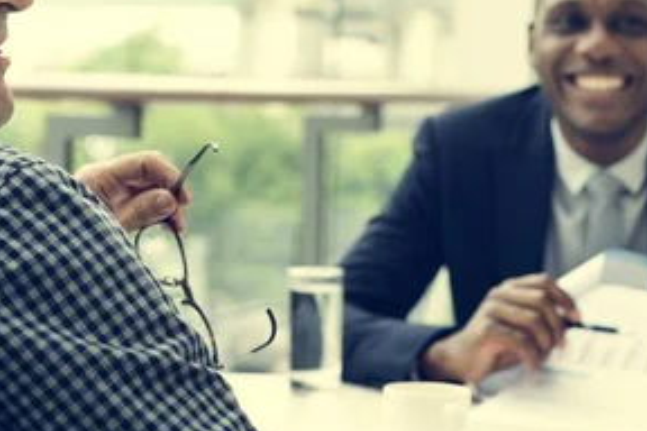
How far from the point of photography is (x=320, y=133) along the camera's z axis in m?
3.80

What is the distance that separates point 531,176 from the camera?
8.65 feet

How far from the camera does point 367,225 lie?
8.81 ft

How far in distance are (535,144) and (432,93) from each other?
139 cm

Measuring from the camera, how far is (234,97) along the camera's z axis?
345 cm

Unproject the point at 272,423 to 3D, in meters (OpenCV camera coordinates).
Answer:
(-0.06, 0.23, 2.00)

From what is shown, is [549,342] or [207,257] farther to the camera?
[207,257]

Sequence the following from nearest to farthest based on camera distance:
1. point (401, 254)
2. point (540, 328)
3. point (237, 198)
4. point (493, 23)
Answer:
1. point (540, 328)
2. point (401, 254)
3. point (237, 198)
4. point (493, 23)

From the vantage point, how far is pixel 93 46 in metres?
5.92

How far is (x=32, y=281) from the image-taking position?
116 centimetres

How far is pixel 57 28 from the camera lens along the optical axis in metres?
5.79

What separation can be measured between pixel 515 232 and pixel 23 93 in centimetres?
114

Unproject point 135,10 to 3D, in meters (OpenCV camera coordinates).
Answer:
(-0.76, -0.84, 7.27)

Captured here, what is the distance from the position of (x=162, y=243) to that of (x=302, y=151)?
3.06ft

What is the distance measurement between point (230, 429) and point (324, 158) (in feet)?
8.61

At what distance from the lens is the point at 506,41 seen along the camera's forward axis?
658 centimetres

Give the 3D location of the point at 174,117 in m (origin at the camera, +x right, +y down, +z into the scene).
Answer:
(-0.29, -0.19, 3.49)

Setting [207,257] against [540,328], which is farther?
[207,257]

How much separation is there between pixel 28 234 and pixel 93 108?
2.23m

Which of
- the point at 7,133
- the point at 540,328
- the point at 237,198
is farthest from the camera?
the point at 237,198

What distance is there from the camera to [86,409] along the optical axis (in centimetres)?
116

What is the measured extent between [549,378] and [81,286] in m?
1.06

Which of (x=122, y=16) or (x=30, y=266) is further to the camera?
(x=122, y=16)
